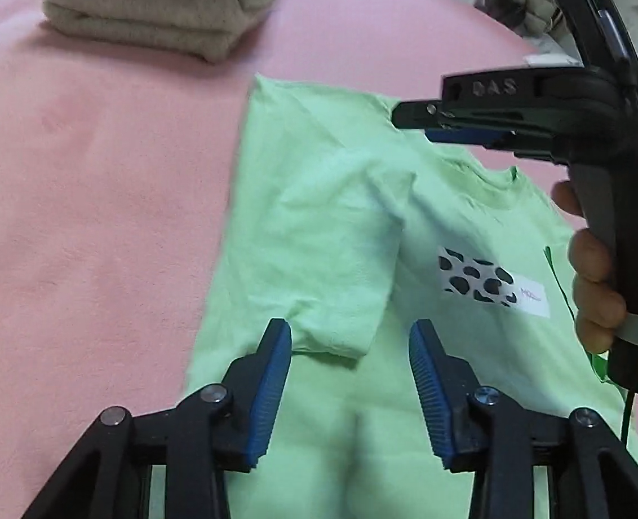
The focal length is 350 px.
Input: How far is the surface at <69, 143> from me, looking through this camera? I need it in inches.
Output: 6.6 in
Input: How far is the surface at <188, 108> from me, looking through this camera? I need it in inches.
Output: 8.7 in
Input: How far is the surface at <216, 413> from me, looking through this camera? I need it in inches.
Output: 3.0 in
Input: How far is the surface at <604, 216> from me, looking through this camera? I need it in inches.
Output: 3.9 in
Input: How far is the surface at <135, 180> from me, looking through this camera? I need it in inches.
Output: 7.0 in
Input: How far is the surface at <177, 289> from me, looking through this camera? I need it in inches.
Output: 6.2 in
